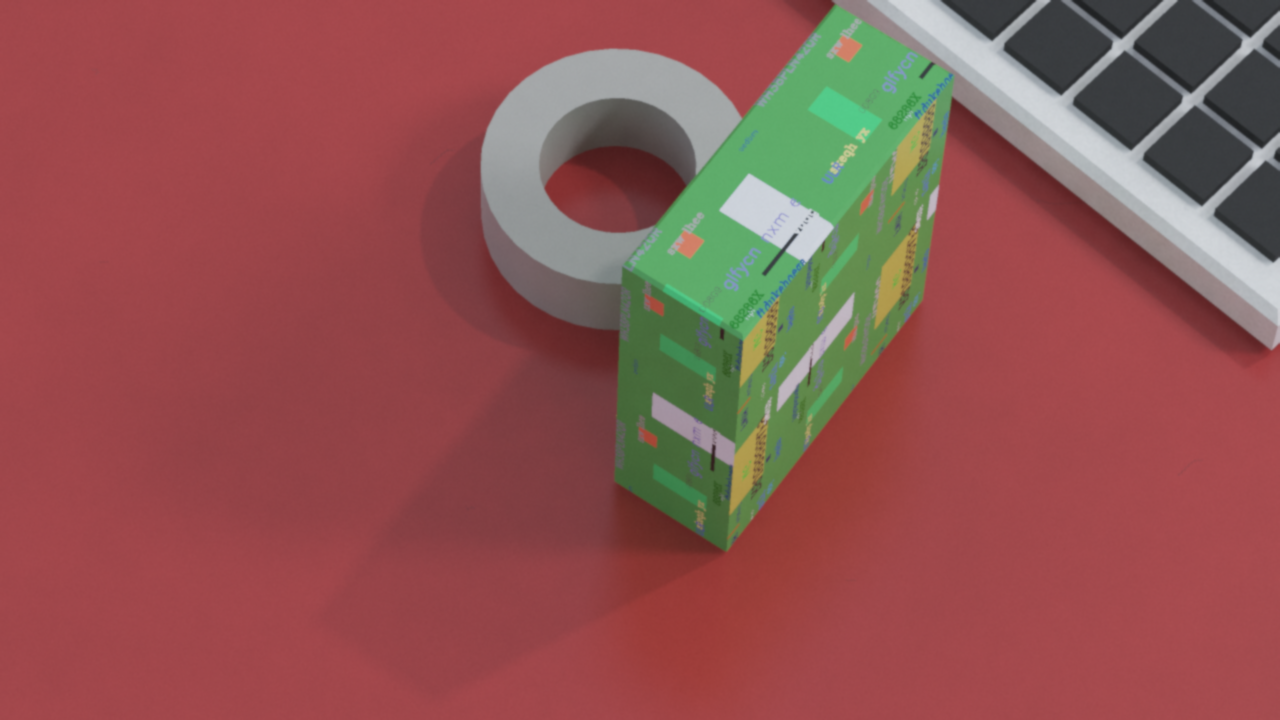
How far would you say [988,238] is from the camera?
1.035 m

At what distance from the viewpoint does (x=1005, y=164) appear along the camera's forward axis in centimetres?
104.4

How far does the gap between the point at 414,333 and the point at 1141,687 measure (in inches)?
6.45

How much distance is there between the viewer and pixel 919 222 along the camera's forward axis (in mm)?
989

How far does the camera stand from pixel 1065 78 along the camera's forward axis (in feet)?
3.393

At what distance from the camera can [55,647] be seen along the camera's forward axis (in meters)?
0.986

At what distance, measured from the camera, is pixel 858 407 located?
1015 millimetres

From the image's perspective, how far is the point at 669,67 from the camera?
3.382 ft

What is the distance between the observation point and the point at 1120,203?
102.7cm

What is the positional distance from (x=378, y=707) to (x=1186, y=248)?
0.190 m

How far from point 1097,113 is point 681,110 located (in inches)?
3.36

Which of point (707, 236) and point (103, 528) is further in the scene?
point (103, 528)

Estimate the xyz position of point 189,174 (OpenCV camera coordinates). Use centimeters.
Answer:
(-9.3, -3.8, 103.8)

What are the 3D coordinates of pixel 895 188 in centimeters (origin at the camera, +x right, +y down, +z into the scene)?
(4.9, -3.3, 95.8)

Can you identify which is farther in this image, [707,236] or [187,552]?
[187,552]

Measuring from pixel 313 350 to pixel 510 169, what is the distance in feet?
0.178
